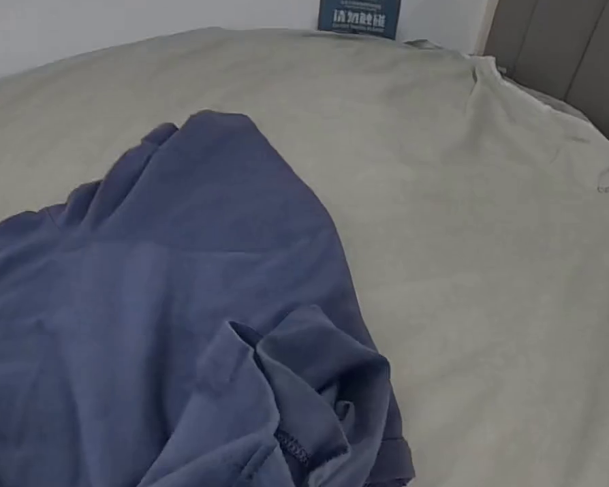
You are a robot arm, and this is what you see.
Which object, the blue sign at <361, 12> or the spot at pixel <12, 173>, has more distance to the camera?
The blue sign at <361, 12> sits farther back.
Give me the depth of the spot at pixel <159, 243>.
It's about 239 mm away.
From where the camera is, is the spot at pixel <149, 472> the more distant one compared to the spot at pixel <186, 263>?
No
